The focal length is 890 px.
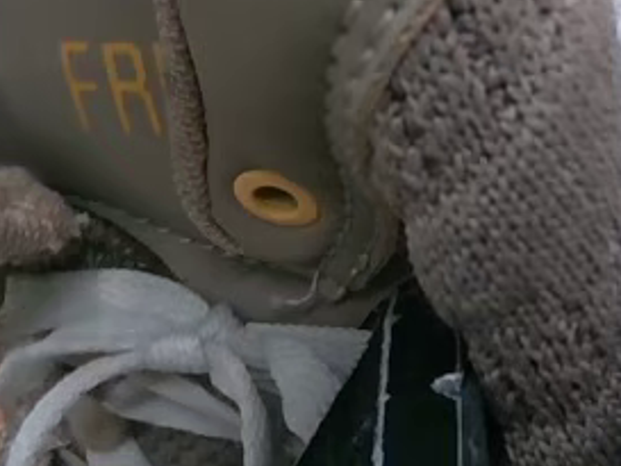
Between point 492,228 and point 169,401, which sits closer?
point 492,228

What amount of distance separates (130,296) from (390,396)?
0.041 metres

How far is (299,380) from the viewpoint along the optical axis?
89 mm

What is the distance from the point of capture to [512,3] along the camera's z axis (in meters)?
0.061

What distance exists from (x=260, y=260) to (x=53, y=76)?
3.0 centimetres

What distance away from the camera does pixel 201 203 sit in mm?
86

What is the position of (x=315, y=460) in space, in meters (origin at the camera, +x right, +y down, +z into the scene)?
(0.000, 0.017, 0.067)

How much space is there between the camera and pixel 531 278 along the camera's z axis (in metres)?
0.066

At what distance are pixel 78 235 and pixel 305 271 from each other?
28mm

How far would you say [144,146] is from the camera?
9.7cm

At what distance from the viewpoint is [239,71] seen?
72 mm

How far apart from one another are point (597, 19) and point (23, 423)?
74 millimetres

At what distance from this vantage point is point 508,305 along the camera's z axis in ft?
0.218

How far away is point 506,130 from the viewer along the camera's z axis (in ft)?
0.205

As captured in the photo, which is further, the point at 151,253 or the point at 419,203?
the point at 151,253

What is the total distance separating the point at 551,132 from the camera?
0.063 meters

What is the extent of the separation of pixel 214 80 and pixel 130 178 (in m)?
0.028

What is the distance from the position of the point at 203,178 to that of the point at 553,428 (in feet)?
0.125

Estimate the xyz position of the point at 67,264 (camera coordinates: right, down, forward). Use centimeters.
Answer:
(-2.6, 0.3, 10.4)

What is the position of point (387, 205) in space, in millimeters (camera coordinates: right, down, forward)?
(6, -2, 70)

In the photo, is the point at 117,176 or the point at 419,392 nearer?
the point at 419,392
